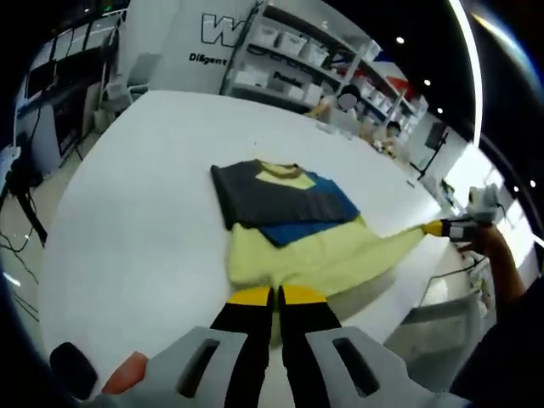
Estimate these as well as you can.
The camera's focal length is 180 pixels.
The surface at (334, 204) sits 42.9cm from the camera.
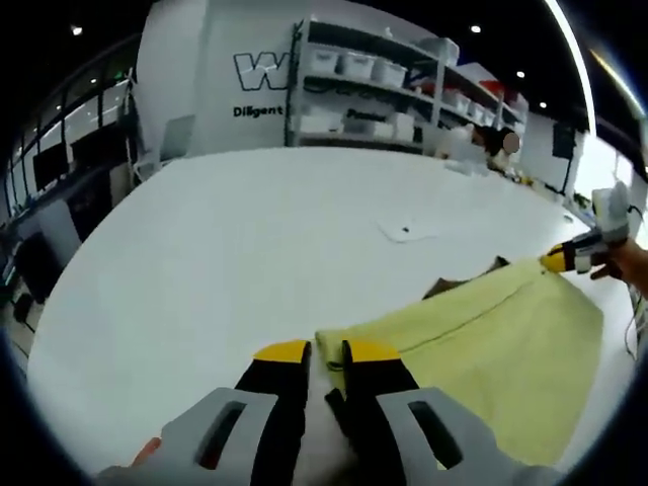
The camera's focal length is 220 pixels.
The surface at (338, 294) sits 16.2cm from the camera.
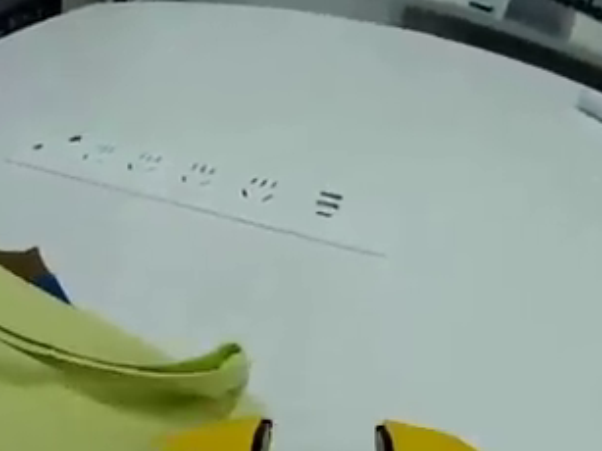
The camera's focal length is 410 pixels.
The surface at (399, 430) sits 9.5cm from the camera.
